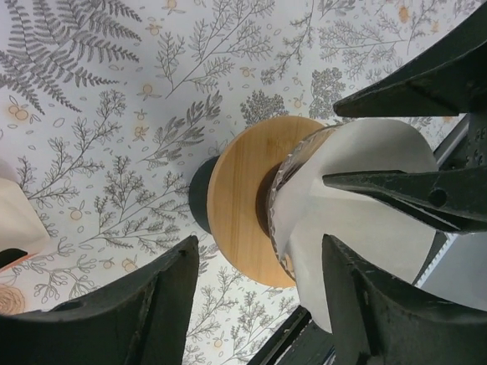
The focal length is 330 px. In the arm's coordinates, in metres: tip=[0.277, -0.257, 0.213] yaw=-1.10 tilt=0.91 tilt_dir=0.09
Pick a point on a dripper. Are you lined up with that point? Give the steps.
Dripper: at (242, 209)
Spot straight below the gripper: (216, 229)
Offset right in the picture ~ 0.018 m
Offset up in the picture ~ 0.011 m
Picture right, in the arm's axes = (cos(yaw), sin(yaw)) = (cos(-1.10), sin(-1.10)) = (0.454, -0.891)
Picture up, in the arm's axes = (-sin(yaw), cos(yaw)) = (0.891, 0.454)
Move = offset right * picture right + offset up * picture up = 0.018 * (0.454, -0.891) + 0.011 * (0.891, 0.454) = (0.018, -0.011) m
Target = tip + move = (0.277, -0.257) + (0.018, -0.011) = (0.295, -0.268) m
Length of the move = sqrt(0.018**2 + (-0.011)**2) = 0.021 m
Lined up (within 0.02 m)? 0.021 >= 0.02, so no
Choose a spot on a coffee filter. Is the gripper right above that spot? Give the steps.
Coffee filter: at (384, 146)
Spot straight below the gripper: (216, 229)
Offset right in the picture ~ 0.067 m
Offset up in the picture ~ 0.046 m
Picture right, in the arm's axes = (cos(yaw), sin(yaw)) = (cos(-1.10), sin(-1.10)) = (0.454, -0.891)
Picture up, in the arm's axes = (-sin(yaw), cos(yaw)) = (0.891, 0.454)
Move = offset right * picture right + offset up * picture up = 0.067 * (0.454, -0.891) + 0.046 * (0.891, 0.454) = (0.071, -0.039) m
Target = tip + move = (0.277, -0.257) + (0.071, -0.039) = (0.348, -0.296) m
Length of the move = sqrt(0.071**2 + (-0.039)**2) = 0.081 m
Lined up (within 0.02 m)? 0.081 >= 0.02, so no
